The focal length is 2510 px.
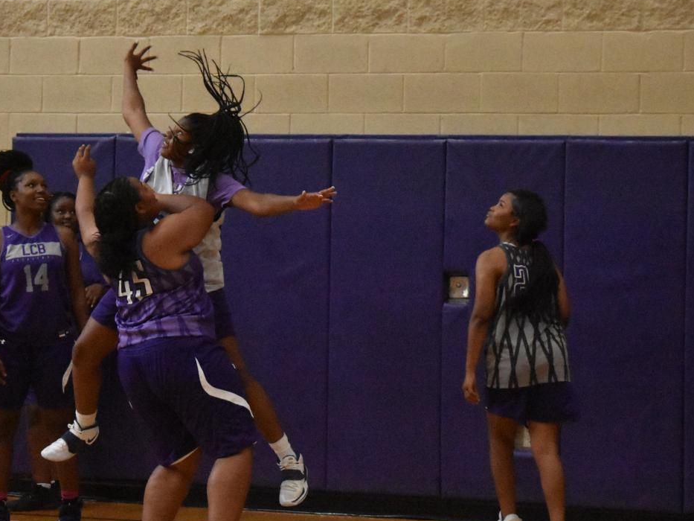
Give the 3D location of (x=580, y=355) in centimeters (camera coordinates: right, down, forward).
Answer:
(124, 50, 1338)

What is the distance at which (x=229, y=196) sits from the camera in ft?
34.6

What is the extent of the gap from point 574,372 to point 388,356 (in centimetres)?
108

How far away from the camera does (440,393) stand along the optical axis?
44.8ft

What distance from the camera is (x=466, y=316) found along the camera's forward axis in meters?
13.6

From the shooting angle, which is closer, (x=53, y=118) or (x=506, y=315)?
(x=506, y=315)

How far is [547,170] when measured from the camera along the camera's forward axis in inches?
530

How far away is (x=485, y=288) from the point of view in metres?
11.8

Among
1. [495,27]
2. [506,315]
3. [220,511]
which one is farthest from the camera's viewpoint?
[495,27]

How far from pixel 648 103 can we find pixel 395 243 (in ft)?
5.20

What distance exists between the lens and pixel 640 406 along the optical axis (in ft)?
43.4

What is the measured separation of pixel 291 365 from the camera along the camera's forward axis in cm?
1404

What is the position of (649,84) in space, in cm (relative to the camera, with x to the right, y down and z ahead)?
(165, -96, 1369)

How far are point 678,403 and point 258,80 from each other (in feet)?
10.7

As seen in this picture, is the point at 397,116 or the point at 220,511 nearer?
the point at 220,511

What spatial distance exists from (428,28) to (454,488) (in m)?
2.63

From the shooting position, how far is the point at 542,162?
13476 millimetres

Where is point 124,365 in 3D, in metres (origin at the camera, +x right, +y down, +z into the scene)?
(-0.89, 0.42, 10.03)

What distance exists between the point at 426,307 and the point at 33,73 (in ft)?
10.2

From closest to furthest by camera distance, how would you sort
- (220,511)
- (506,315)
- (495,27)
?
(220,511) → (506,315) → (495,27)

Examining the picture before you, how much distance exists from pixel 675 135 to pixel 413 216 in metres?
1.50

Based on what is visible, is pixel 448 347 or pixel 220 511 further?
pixel 448 347

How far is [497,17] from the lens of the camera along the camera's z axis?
14.1 m
